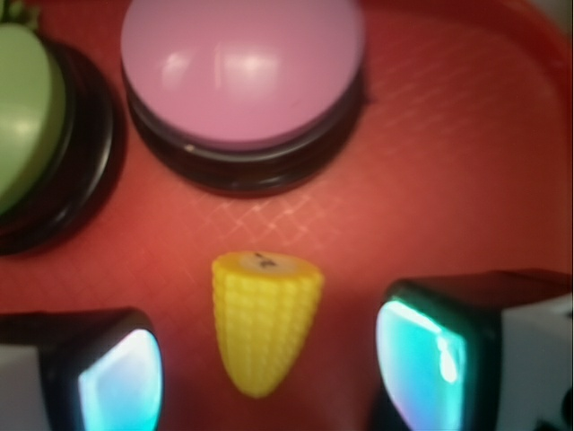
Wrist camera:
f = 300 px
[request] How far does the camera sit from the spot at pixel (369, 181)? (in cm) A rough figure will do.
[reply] It's 11 cm away.
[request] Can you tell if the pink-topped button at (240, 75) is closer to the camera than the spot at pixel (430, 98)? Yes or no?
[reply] Yes.
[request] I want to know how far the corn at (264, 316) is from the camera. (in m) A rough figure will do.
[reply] 0.08 m, roughly.
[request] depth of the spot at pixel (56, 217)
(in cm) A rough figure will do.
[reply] Maybe 10 cm.
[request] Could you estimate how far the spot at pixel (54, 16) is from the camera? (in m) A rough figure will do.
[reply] Estimated at 0.11 m.
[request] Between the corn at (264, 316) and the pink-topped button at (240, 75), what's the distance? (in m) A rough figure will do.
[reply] 0.07 m
